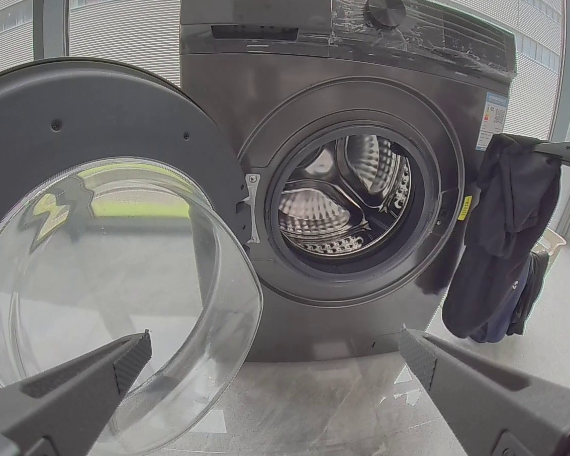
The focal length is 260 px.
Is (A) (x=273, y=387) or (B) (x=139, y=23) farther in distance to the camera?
(B) (x=139, y=23)

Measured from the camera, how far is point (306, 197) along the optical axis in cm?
74.8

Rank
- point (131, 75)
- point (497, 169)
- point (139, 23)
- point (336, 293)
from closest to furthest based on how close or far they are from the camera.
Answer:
point (131, 75), point (497, 169), point (336, 293), point (139, 23)

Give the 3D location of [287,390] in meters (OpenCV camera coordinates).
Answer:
(0.011, 0.411, 0.604)

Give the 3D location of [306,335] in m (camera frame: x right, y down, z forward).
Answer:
(0.053, 0.258, 0.610)

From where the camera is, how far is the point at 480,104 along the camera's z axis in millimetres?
368

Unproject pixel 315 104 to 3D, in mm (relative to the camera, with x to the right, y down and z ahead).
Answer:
(47, -182, 361)

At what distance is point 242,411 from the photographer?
0.547 m

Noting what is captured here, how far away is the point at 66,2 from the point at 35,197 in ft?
4.273

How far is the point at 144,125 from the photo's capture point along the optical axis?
0.650ft

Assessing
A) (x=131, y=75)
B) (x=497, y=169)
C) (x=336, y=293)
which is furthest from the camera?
(x=336, y=293)

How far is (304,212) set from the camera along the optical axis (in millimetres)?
740

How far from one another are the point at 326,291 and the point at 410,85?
16.53 inches

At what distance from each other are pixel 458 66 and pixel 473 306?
0.461 m

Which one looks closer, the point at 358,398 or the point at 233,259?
the point at 233,259

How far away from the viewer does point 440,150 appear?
415mm

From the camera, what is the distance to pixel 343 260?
58.3cm

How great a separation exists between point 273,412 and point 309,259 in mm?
379

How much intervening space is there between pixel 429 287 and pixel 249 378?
496 millimetres

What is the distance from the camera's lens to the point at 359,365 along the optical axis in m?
0.678

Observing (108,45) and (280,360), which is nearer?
(280,360)

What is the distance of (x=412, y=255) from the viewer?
52.6 cm

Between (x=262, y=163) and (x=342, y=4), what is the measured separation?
0.267m
